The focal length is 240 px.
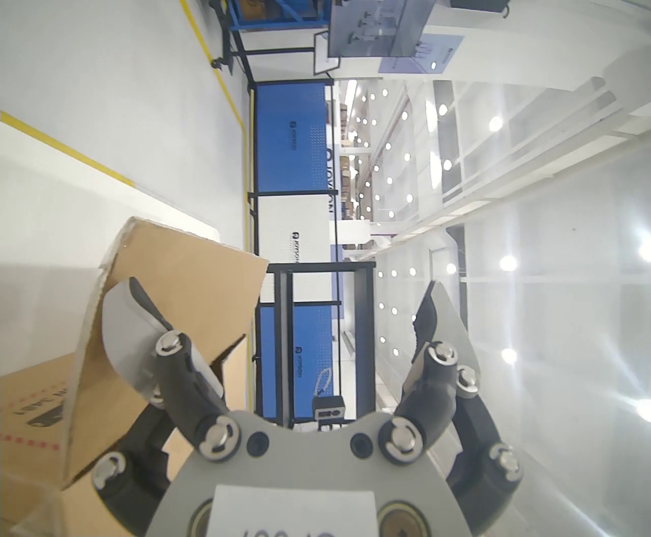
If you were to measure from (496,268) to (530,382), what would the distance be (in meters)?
1.493

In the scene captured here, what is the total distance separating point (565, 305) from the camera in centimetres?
239.7

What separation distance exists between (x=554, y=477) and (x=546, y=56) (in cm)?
498.4

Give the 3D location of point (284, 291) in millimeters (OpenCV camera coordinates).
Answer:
(-118, 78, 1055)

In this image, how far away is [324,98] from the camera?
316.2 cm

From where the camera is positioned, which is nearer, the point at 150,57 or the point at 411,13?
the point at 150,57

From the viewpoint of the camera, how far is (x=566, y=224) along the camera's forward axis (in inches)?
93.58

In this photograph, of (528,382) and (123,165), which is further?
(528,382)

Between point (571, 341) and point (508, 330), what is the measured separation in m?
0.824

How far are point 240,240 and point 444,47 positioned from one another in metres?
3.321

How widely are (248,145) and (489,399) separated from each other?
16.203 feet

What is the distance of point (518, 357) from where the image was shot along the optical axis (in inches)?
116.83

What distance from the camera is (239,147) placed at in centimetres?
285.8

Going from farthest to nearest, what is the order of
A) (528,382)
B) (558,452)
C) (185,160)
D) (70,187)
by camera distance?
(528,382) → (558,452) → (185,160) → (70,187)

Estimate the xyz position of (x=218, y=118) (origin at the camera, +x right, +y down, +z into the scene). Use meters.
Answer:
(-0.868, -1.442, 2.222)

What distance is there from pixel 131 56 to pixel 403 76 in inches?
129.56

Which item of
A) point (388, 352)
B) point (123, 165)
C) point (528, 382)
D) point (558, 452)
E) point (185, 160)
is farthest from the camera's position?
point (388, 352)

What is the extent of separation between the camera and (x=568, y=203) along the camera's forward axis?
92.61 inches

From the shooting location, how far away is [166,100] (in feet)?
4.638

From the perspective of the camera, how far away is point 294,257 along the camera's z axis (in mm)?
3136

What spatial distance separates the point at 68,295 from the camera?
0.251m

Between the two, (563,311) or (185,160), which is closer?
(185,160)

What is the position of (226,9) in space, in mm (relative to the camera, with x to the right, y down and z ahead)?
(-774, -2389, 2028)
